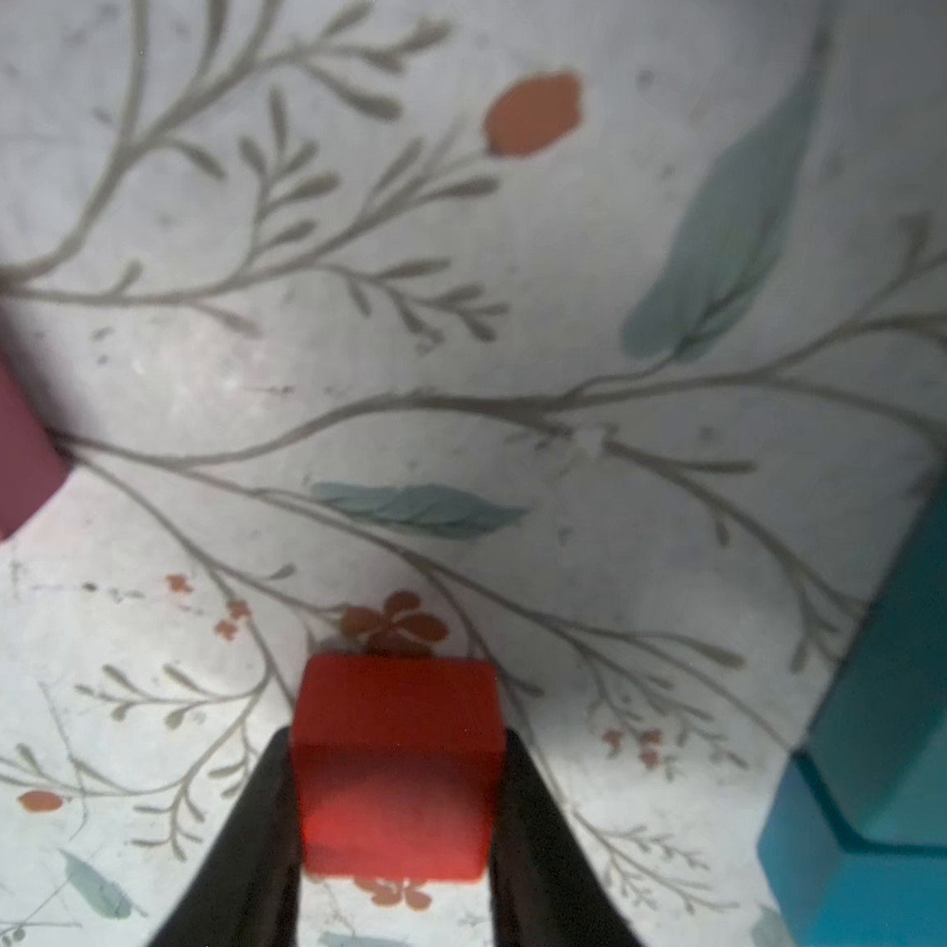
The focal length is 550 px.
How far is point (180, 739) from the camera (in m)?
0.102
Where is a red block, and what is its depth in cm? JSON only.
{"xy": [396, 733], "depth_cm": 7.9}
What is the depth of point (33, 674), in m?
0.097
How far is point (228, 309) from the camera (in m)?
0.064
